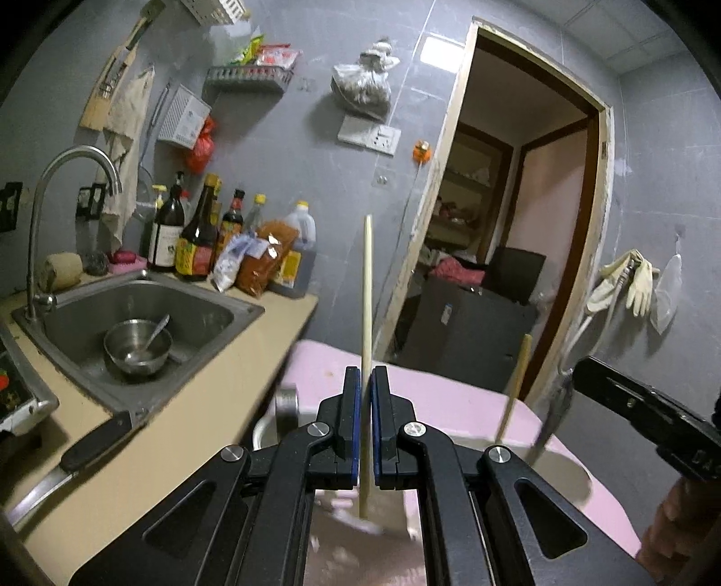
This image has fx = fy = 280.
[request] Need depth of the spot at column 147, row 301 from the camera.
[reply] I'd estimate 50.4 centimeters.
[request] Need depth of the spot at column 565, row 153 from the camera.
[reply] I'd estimate 114.9 centimeters.
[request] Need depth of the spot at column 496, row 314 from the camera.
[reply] I'd estimate 121.4 centimeters.
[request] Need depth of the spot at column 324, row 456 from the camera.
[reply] I'd estimate 7.3 centimeters.
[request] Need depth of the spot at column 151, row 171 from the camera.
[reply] I'd estimate 51.4 centimeters.
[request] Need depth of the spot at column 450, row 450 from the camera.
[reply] I'd estimate 7.0 centimeters.
